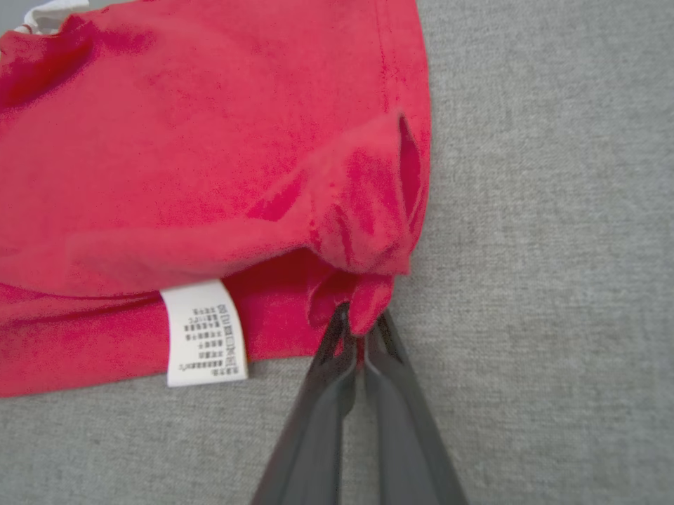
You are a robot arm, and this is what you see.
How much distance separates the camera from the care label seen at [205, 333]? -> About 10.3cm
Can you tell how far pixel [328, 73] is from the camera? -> About 14.6cm
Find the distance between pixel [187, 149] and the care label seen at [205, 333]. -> About 9.0cm
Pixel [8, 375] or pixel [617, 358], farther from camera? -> Pixel [8, 375]
